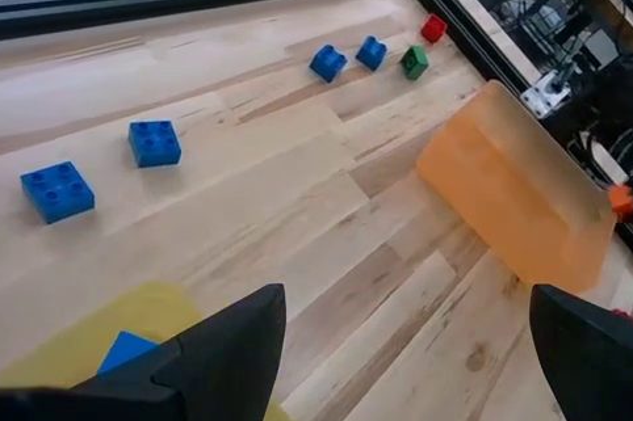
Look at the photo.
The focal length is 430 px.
offset from gripper axis to the blue studded block located at (327, 63) - 3 inches to the left; 3 inches up.
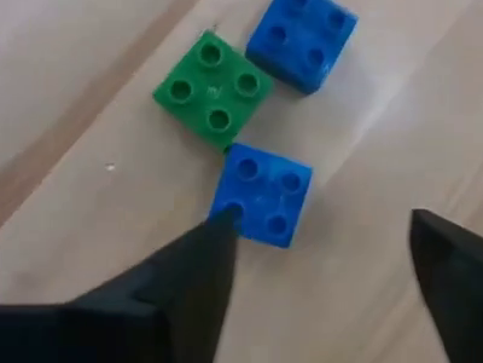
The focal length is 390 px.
offset from gripper axis to the blue block located at (304, 29) - 0 inches to the left; 2 inches up.
